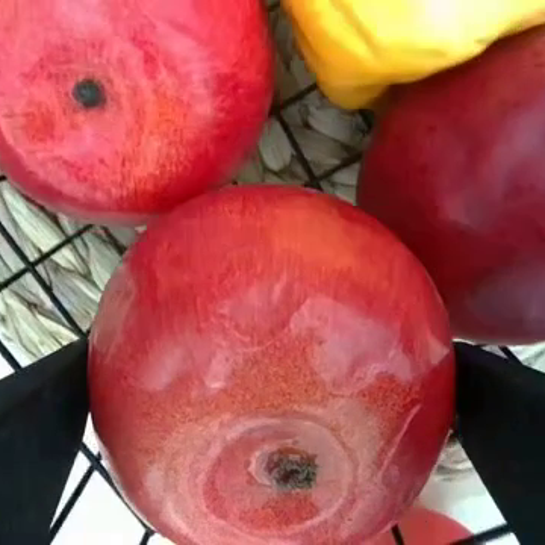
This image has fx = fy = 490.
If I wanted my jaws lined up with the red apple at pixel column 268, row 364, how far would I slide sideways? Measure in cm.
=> 0.4 centimeters left.
